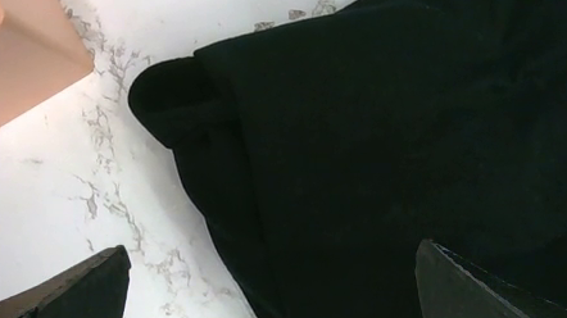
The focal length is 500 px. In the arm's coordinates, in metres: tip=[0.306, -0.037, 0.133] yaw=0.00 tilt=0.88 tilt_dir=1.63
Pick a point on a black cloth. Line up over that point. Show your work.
Black cloth: pixel (482, 109)
Where the gripper would land: (286, 234)
Gap right in the picture ≈ 0.091 m
Gap up in the picture ≈ 0.058 m
Picture right, in the arm's axes = (cos(yaw), sin(yaw)) = (cos(0.00), sin(0.00)) = (1.000, 0.000)
Picture up, in the arm's axes = (-sin(yaw), cos(yaw)) = (0.000, 1.000)
Move = gap right × picture right + gap up × picture up = 0.091 × (1.000, 0.000) + 0.058 × (0.000, 1.000) = (0.091, 0.058) m
Goal = tip + move = (0.306, -0.037) + (0.091, 0.058) = (0.397, 0.021) m
Distance to move = √(0.091² + 0.058²) = 0.108 m
Lined up to begin with (within 0.02 m)? 0.108 ≥ 0.02, so no
